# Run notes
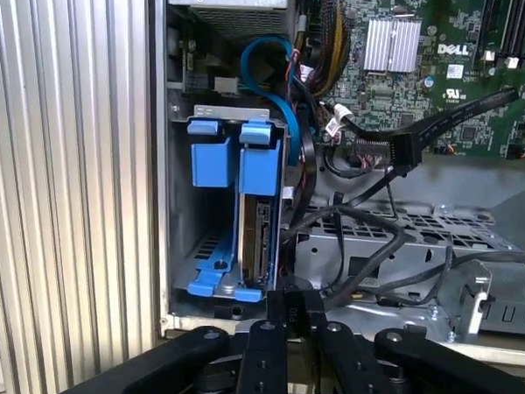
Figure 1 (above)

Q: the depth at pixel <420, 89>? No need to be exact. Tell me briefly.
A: 310 millimeters or so.
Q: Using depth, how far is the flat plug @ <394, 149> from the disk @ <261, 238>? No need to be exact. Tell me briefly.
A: ~95 millimeters
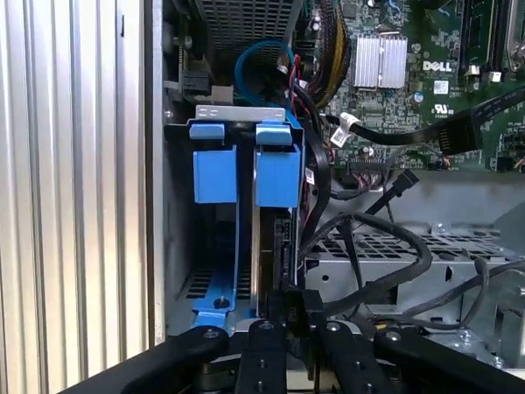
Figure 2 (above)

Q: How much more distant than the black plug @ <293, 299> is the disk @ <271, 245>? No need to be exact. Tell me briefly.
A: The disk @ <271, 245> sits 25 millimeters further back.
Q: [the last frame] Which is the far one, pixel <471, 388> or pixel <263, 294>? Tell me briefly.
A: The more distant is pixel <263, 294>.
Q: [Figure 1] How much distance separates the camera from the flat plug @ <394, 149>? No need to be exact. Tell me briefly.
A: The depth is 158 millimeters.
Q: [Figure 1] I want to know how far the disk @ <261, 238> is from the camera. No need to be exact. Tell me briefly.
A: That's 213 millimeters.
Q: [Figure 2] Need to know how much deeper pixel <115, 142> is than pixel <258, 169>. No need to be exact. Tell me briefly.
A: Looks like 155 millimeters.
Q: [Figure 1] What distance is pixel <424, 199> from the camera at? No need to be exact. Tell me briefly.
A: 348 millimeters or so.
